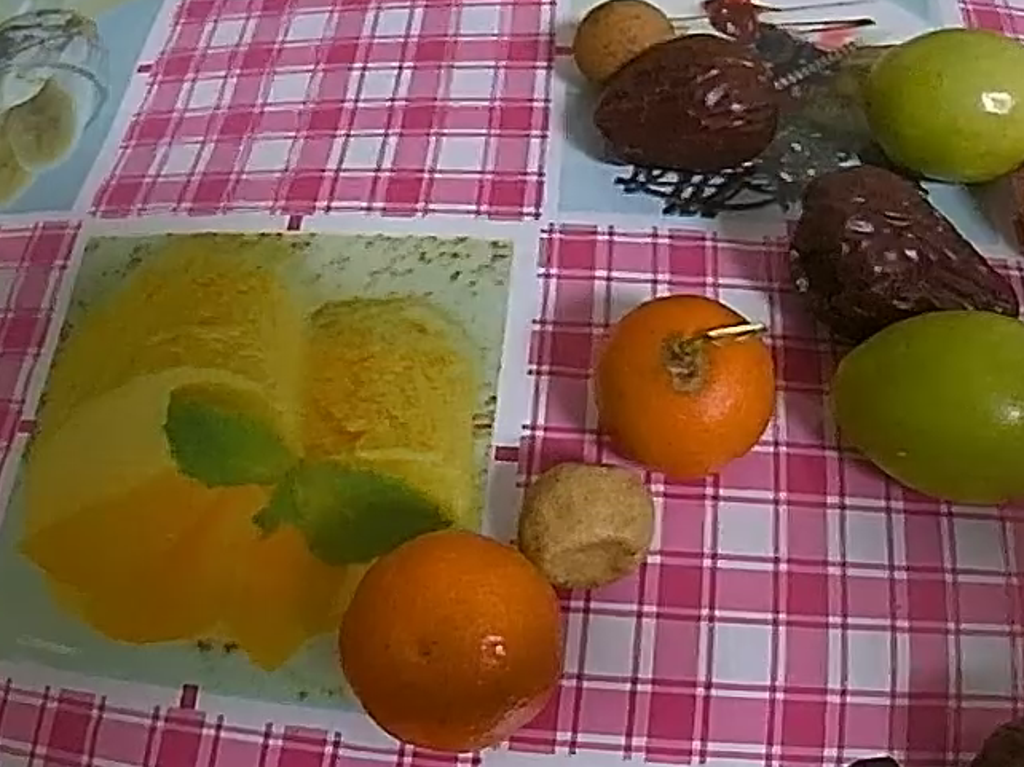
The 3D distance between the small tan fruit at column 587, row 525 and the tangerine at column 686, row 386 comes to 3.2 cm.
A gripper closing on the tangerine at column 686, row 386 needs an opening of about 3.6 cm.
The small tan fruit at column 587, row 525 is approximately 2.6 cm in width.
